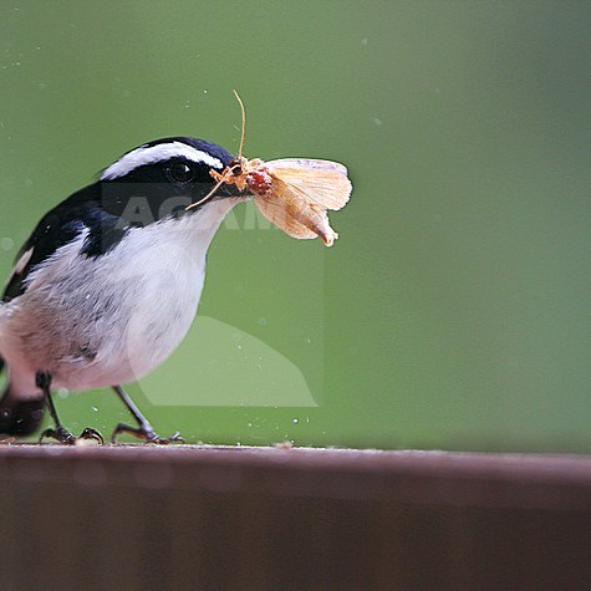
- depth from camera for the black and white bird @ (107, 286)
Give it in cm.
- The black and white bird @ (107, 286) sits about 41.9cm away.
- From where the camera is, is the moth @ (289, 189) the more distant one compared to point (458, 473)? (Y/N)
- Y
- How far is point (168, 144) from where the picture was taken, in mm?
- Roughly 411mm.
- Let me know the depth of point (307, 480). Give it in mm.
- 269mm.
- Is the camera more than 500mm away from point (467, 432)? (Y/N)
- N
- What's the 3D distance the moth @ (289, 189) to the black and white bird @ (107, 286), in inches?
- About 2.2in, straight-line.
